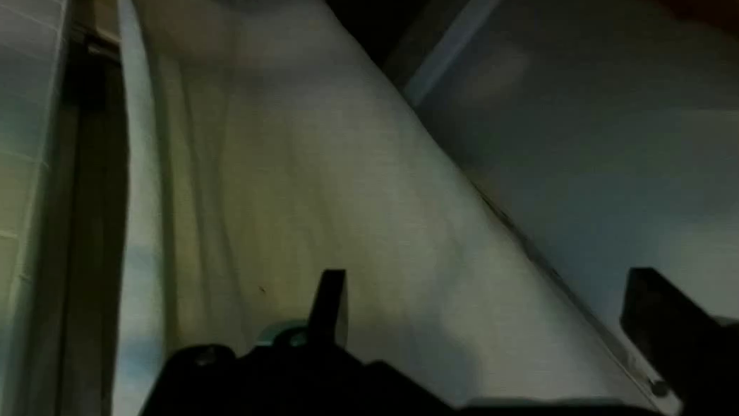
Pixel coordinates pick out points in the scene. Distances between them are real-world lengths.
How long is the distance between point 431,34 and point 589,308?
3.111 ft

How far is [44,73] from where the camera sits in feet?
2.111

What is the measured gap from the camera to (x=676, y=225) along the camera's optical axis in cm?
80.4

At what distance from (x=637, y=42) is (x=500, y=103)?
327mm

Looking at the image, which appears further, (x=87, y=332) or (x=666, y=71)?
(x=666, y=71)

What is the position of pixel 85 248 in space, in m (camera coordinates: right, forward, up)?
(-0.302, 0.566, -0.043)

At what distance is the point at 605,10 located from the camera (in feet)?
3.595

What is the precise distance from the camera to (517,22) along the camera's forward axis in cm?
132.0

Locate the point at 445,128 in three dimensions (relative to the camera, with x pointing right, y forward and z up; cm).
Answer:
(20.2, 137.9, 21.2)

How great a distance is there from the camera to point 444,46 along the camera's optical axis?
1.516m

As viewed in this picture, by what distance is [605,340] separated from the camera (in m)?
0.815

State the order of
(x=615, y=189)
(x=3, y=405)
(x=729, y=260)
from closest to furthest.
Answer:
(x=3, y=405) < (x=729, y=260) < (x=615, y=189)

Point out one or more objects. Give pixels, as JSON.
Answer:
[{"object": "curtain", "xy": [359, 175]}]

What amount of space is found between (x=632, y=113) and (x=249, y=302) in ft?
2.802

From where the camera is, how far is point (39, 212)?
450mm

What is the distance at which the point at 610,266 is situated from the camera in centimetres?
86.3

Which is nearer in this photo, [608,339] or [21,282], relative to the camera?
[21,282]

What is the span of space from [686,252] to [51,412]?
83.0 cm
